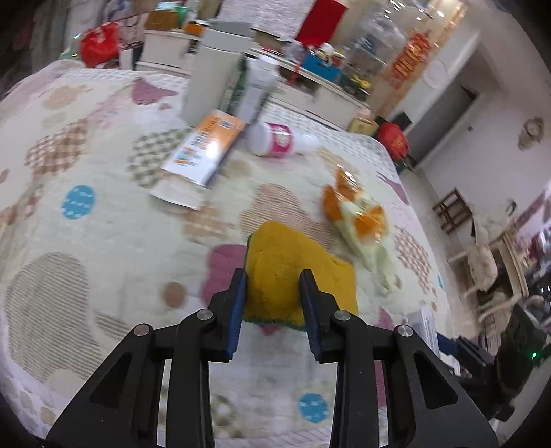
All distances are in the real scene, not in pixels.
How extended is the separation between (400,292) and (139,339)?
318 mm

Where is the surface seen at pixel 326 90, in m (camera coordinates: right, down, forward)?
(0.426, -1.067, 1.402)

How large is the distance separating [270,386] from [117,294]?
0.458 feet

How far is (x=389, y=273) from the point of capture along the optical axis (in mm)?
227

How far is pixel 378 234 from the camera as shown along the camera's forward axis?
0.224 metres

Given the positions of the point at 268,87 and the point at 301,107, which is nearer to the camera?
the point at 268,87

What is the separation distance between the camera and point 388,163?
55.2cm

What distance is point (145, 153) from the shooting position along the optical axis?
0.211 meters

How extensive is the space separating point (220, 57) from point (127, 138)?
158 mm

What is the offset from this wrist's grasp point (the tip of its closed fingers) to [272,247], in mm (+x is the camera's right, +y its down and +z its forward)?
(0, -21, 1)

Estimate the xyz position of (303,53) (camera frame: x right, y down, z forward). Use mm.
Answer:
(235, -1325, 1234)

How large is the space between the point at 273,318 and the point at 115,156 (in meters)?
0.240

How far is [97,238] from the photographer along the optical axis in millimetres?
138

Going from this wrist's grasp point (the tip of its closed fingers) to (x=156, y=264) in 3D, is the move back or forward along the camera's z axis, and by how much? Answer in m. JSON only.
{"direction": "forward", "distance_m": 0.025}

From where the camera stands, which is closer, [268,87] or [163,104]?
[268,87]

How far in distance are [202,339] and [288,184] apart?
242mm

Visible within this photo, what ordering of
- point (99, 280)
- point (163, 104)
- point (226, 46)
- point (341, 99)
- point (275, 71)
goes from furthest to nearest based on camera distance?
point (341, 99) > point (163, 104) > point (275, 71) > point (226, 46) > point (99, 280)

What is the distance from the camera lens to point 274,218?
23.7 centimetres

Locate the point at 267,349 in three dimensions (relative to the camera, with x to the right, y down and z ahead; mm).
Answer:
(-4, 101, 153)

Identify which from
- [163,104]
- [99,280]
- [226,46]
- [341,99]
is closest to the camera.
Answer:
[99,280]

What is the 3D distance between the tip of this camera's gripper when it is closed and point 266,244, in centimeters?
2.3

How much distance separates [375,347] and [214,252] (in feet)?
0.507

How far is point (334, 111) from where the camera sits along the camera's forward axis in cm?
155.0

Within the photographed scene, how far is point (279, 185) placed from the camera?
0.883 feet

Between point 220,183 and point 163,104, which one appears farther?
point 163,104

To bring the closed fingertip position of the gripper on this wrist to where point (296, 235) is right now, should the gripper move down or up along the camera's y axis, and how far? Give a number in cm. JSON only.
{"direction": "up", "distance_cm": 2.8}

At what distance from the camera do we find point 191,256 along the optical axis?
175mm
